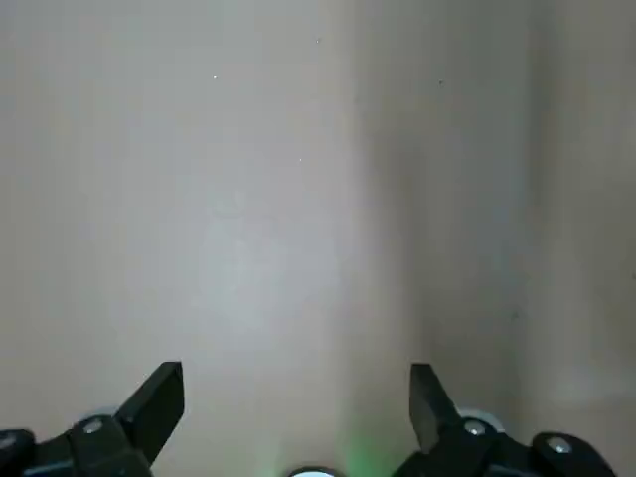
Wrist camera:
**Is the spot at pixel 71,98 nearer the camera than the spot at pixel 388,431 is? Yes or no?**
yes

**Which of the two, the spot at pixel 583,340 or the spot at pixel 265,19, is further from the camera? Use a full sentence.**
Between the spot at pixel 583,340 and the spot at pixel 265,19, the greater distance from the camera belongs to the spot at pixel 583,340.

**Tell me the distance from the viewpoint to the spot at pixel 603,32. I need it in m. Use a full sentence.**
In camera coordinates, the spot at pixel 603,32 has a depth of 0.551 m.

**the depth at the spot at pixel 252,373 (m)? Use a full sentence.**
From where the picture was taken, the spot at pixel 252,373 is about 0.656 m away.

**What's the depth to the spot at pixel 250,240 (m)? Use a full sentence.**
The depth at the spot at pixel 250,240 is 0.613 m.

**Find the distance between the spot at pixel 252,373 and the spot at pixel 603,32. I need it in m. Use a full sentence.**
As the crow flies, the spot at pixel 252,373 to the spot at pixel 603,32 is 0.748 m.

